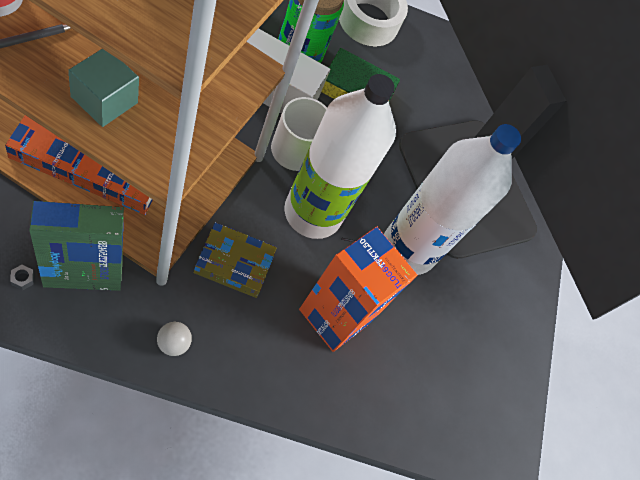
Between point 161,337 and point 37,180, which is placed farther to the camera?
point 37,180

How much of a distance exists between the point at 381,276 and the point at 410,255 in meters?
0.191

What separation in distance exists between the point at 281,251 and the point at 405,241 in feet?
0.570

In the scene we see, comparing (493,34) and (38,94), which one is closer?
(38,94)

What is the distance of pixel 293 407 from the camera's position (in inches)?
37.75

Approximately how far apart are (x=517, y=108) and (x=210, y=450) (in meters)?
0.929

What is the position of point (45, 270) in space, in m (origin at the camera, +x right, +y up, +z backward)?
(-0.329, -0.037, -0.893)

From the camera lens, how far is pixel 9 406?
1439mm

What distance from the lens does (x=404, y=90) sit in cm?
121.9

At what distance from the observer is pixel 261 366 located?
3.184ft

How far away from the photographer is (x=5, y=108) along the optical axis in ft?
3.344

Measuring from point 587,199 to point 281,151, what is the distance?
1.393 ft

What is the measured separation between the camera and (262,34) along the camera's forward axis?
1.100 meters

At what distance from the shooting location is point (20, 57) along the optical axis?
2.706 ft

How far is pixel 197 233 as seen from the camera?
101.9cm

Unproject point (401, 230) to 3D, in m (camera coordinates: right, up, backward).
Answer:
(0.111, 0.013, -1.018)
